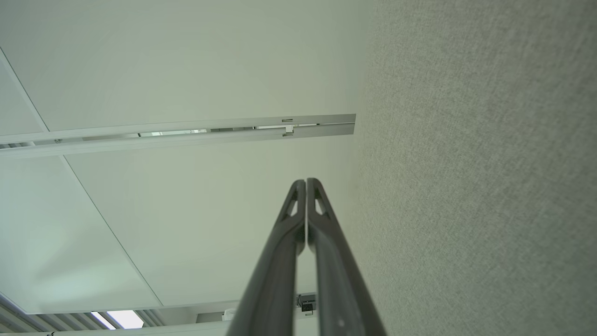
Comparing pixel (421, 231) and pixel (468, 43), the more distant object is pixel (421, 231).
The direct distance between pixel (421, 231) and pixel (445, 58) works out to 14.7 centimetres.
The depth of pixel (201, 283) is 114.9 centimetres.
